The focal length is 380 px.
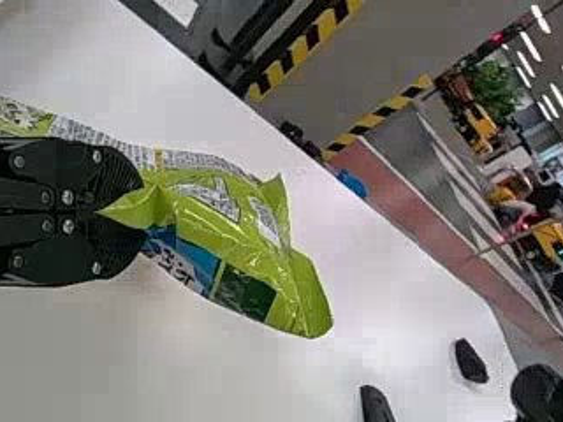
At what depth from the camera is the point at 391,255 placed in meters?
0.686

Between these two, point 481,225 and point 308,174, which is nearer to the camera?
point 308,174

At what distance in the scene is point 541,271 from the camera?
309.46 inches

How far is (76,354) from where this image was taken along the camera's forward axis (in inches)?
9.02

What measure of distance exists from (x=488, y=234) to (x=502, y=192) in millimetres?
3245

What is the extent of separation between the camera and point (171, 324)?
289mm

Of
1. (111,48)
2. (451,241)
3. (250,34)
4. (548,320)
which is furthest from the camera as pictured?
(548,320)

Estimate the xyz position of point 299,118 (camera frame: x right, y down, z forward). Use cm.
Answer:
(11.0, -57.2, 237.1)

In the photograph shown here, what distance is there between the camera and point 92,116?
0.326 m

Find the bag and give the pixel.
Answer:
(245, 255)

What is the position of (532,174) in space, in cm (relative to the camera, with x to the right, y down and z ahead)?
(566.5, -82.1, 888.5)

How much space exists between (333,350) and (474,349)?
1.454 feet

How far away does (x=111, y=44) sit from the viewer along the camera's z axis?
39.9 centimetres

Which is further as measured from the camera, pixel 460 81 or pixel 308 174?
pixel 460 81

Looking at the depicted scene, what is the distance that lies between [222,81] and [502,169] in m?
8.205

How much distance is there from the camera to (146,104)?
0.388m

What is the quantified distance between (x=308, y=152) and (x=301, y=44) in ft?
1.991

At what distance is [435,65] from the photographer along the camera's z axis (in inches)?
83.26
